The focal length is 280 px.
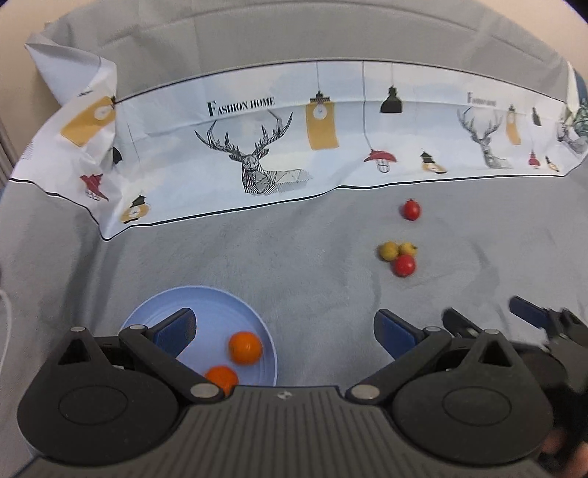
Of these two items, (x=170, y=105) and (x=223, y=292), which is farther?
(x=170, y=105)

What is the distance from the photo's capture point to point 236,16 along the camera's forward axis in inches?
13.82

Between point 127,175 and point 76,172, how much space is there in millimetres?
147

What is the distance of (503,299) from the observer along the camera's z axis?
0.317 m

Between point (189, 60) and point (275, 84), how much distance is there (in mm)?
168

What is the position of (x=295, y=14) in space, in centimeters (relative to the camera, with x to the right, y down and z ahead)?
(1.5, -41.9, 36.4)

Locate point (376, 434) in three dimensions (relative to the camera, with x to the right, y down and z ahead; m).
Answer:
(0.019, 0.040, 0.045)

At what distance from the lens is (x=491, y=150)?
21.98 inches

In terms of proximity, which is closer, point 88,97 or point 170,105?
point 88,97

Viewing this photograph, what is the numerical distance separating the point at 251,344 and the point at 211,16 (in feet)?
1.706

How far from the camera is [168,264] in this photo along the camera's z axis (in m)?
0.369

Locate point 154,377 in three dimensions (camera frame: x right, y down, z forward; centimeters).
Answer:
(-3.9, 3.8, 6.6)

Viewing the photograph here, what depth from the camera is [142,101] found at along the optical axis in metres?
0.407

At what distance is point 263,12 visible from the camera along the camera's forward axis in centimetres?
35.4

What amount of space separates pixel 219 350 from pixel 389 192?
0.381m

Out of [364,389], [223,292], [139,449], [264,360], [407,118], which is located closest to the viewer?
[139,449]

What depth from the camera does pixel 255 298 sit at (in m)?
0.343

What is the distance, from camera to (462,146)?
0.556 meters

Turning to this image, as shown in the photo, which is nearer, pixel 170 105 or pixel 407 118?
pixel 170 105

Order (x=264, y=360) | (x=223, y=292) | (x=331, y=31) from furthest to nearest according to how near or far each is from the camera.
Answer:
(x=331, y=31)
(x=223, y=292)
(x=264, y=360)

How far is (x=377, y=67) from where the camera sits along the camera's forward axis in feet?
1.474

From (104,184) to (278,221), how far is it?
1.106ft

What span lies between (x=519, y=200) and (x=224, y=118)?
681 millimetres
